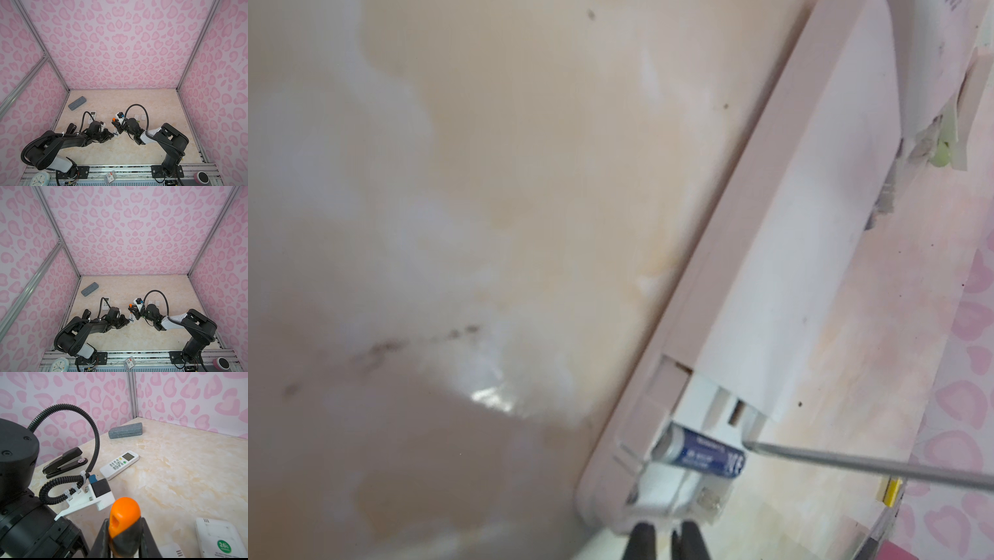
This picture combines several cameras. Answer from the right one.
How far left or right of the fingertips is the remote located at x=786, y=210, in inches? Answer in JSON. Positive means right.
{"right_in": 1.1}
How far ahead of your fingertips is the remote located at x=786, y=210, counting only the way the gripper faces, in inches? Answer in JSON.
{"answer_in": 1.2}
